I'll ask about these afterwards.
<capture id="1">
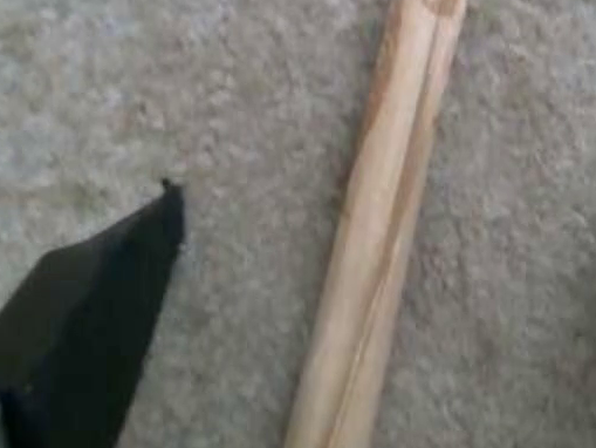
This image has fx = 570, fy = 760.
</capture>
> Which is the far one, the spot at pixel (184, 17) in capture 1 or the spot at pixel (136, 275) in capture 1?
From the camera's viewpoint, the farther of the spot at pixel (184, 17) in capture 1 and the spot at pixel (136, 275) in capture 1 is the spot at pixel (184, 17) in capture 1.
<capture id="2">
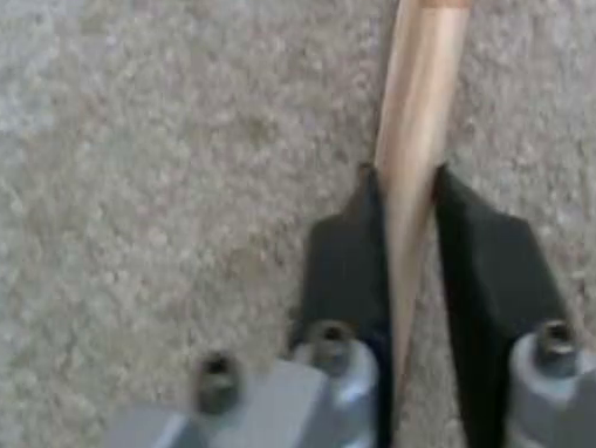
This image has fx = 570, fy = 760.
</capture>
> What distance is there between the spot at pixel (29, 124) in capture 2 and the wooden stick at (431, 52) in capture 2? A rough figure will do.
The direct distance between the spot at pixel (29, 124) in capture 2 and the wooden stick at (431, 52) in capture 2 works out to 4 inches.
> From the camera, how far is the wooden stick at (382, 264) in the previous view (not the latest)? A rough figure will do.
The distance between the camera and the wooden stick at (382, 264) in the previous view (not the latest) comes out to 4 inches.
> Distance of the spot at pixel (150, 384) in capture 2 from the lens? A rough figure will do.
The spot at pixel (150, 384) in capture 2 lies at roughly 6 inches from the camera.
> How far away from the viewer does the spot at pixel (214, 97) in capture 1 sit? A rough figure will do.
The camera is separated from the spot at pixel (214, 97) in capture 1 by 5 inches.
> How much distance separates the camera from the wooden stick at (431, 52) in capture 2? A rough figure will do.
Seen from the camera, the wooden stick at (431, 52) in capture 2 lies at a depth of 5 inches.
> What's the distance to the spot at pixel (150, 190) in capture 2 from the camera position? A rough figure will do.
By my estimate, the spot at pixel (150, 190) in capture 2 is 6 inches from the camera.
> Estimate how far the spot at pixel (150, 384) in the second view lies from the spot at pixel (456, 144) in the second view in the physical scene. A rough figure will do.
Straight-line distance, the spot at pixel (456, 144) in the second view to the spot at pixel (150, 384) in the second view: 3 inches.
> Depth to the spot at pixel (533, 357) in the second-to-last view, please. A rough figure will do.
The spot at pixel (533, 357) in the second-to-last view is at a depth of 5 inches.
